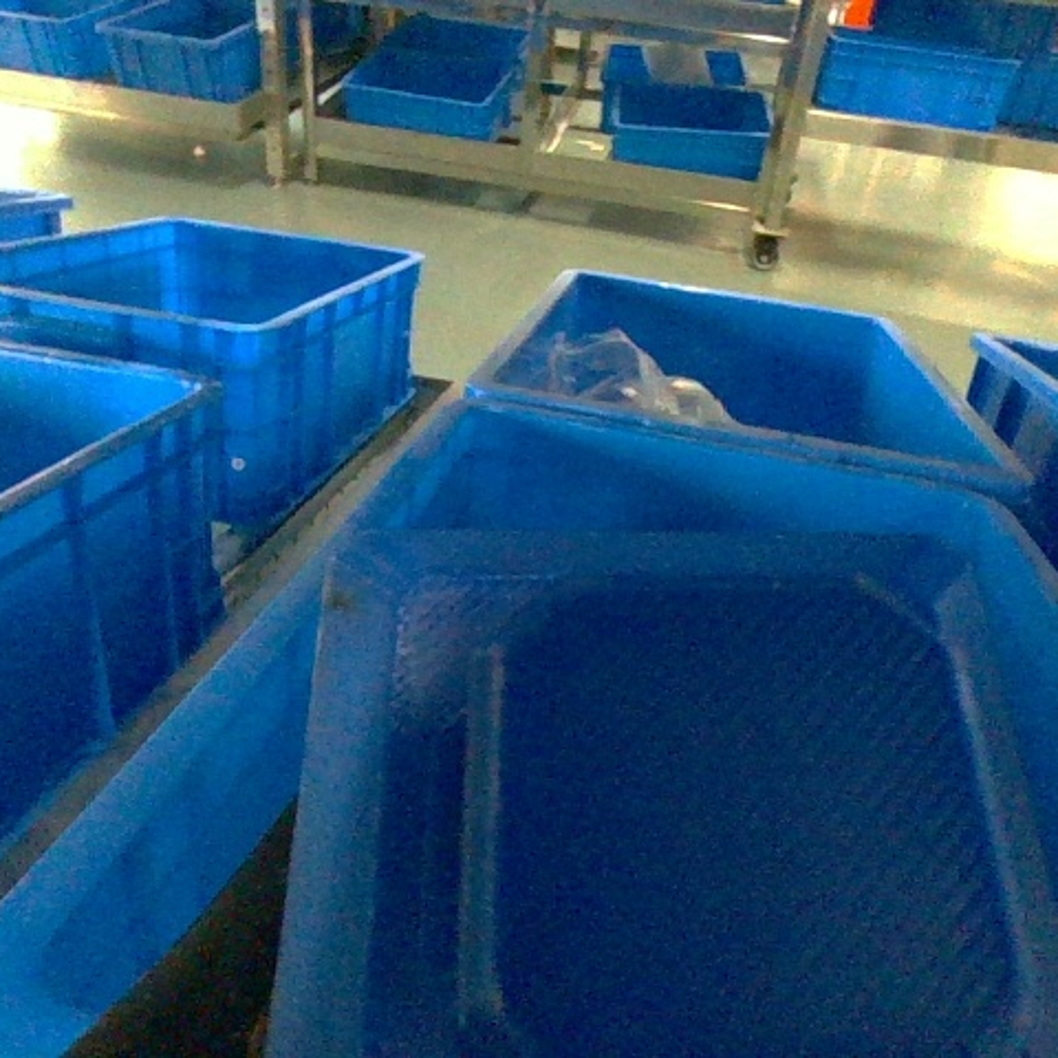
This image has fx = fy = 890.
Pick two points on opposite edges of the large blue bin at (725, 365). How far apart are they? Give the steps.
Physical size ~ 34.7 cm
Endpoints: (522, 324), (978, 417)
Size in the image = sqrt((978 - 522)**2 + (417 - 324)**2) = 465 px
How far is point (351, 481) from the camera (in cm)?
81.1
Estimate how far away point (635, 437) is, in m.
0.533
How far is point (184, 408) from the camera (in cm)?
47.8
